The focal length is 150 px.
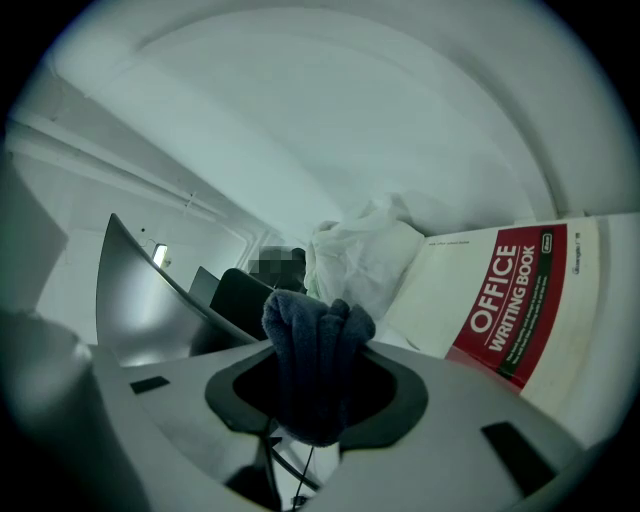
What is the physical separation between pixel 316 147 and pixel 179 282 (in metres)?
4.00

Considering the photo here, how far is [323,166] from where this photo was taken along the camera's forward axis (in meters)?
0.25

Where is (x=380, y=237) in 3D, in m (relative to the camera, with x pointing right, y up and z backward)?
(0.097, 0.037, -0.229)

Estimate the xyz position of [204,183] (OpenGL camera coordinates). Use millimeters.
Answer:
(-1920, 1297, -2010)

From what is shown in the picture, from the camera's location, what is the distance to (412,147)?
12.0 centimetres

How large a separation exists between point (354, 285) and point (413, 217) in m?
0.16

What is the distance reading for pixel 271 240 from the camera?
10.596 ft

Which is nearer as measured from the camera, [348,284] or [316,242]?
[348,284]

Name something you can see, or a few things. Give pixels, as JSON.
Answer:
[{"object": "writing book", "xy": [511, 300]}, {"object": "dark cloth", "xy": [315, 364]}]

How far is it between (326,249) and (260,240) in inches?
120.34

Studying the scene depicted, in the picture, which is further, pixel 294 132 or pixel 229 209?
pixel 229 209

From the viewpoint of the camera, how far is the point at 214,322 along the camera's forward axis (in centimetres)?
11.8

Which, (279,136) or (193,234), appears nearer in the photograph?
(279,136)

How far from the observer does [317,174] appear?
0.29 meters

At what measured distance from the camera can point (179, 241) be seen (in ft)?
7.56

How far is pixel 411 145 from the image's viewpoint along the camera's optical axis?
119 millimetres

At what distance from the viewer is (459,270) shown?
0.13 metres

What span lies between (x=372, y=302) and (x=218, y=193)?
319.4cm
